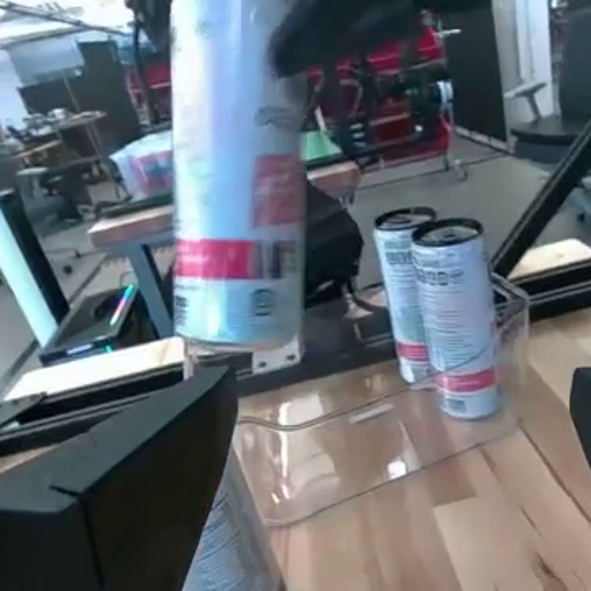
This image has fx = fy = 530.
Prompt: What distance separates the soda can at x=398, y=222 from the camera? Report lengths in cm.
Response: 42.9 centimetres

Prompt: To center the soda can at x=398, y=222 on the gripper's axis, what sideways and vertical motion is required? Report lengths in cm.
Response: right 1.7 centimetres, then down 3.2 centimetres

